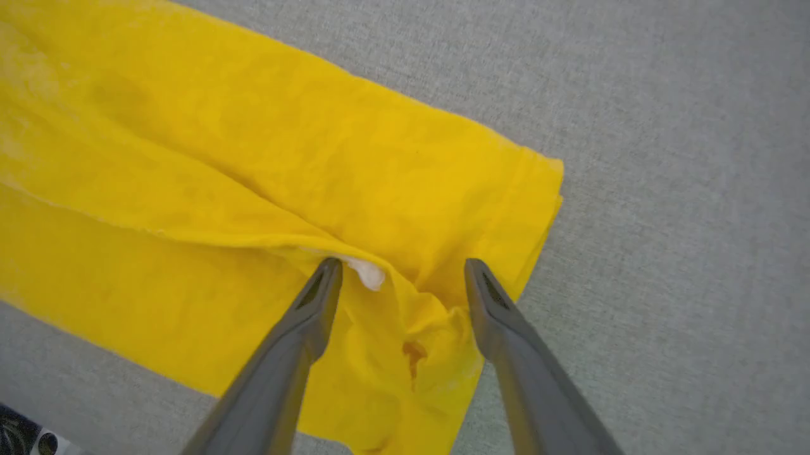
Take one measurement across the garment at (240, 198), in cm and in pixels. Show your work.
Actual size ≈ 13.5 cm
Endpoints: (167, 376), (302, 51)
Size in the image = √((302 − 167)² + (376 − 51)²) = 352 px
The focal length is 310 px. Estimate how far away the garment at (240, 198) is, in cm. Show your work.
Depth = focal length × actual size ÷ size in the image = 310 × 13.5 ÷ 352 = 11.9 cm
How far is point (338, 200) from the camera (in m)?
0.117
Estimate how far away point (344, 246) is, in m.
0.102
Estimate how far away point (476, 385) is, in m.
0.117
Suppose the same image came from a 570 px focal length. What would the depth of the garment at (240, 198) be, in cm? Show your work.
Depth = focal length × actual size ÷ size in the image = 570 × 13.5 ÷ 352 = 21.9 cm
